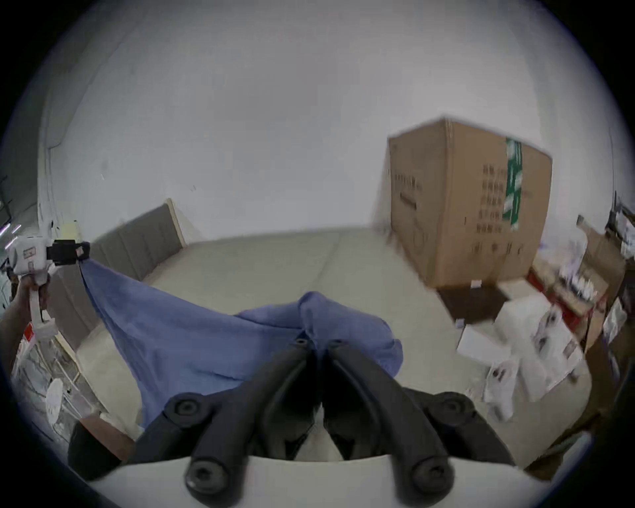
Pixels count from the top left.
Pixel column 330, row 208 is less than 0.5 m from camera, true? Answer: no
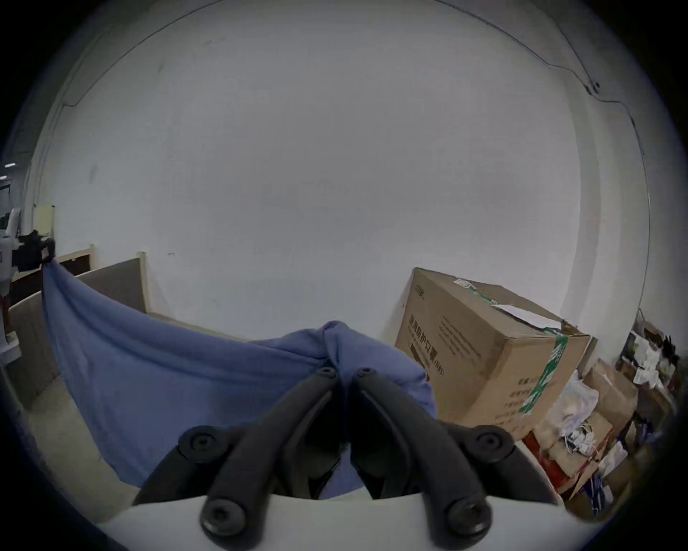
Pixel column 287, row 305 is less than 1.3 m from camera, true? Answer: yes
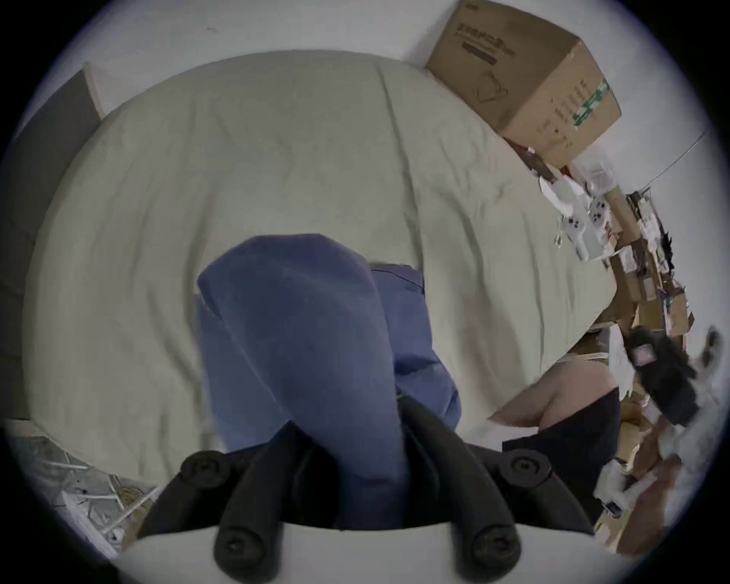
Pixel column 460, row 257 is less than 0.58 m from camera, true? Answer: yes
